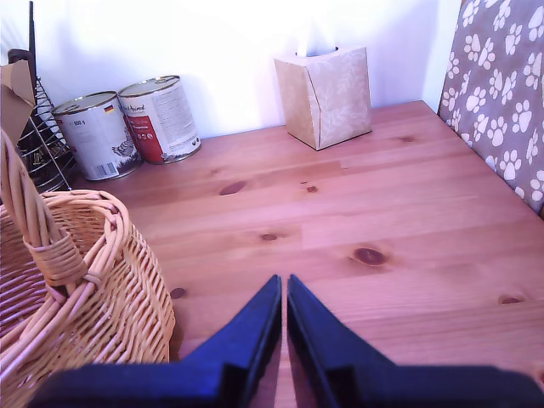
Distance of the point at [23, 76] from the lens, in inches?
approximately 18 inches
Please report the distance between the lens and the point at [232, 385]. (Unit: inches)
approximately 2 inches
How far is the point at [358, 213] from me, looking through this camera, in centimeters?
approximately 39 centimeters
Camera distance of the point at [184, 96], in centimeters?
approximately 60 centimeters
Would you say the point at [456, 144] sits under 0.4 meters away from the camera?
no
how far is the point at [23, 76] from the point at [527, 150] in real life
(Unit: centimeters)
approximately 54 centimeters
